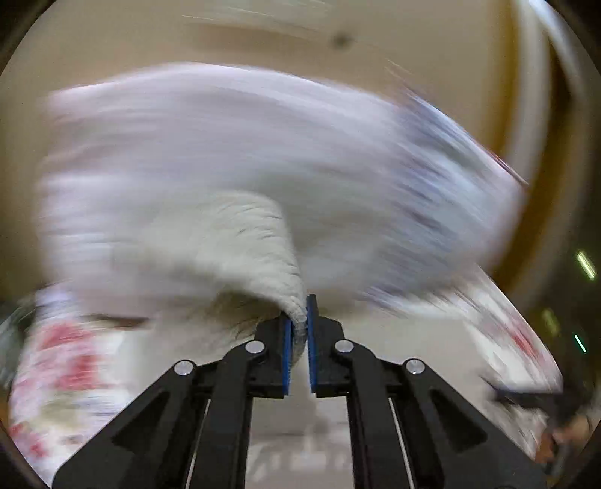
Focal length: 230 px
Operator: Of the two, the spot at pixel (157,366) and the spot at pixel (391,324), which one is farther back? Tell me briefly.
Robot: The spot at pixel (391,324) is more distant.
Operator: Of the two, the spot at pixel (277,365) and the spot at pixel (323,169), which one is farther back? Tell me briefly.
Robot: The spot at pixel (323,169) is more distant.
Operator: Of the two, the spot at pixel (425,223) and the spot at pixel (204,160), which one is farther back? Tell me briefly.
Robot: The spot at pixel (425,223) is more distant.
